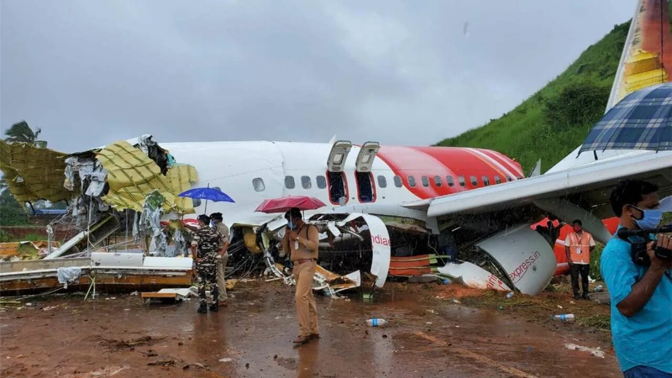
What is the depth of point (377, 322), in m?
7.246
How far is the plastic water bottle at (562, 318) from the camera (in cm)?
780.5
